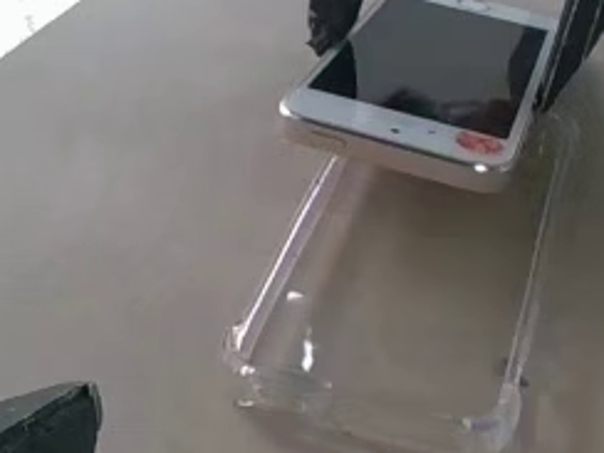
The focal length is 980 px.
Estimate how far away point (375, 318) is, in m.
0.212
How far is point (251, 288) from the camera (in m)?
0.217
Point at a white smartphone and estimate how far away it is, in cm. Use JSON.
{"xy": [427, 95], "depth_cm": 23.4}
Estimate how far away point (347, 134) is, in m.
0.219
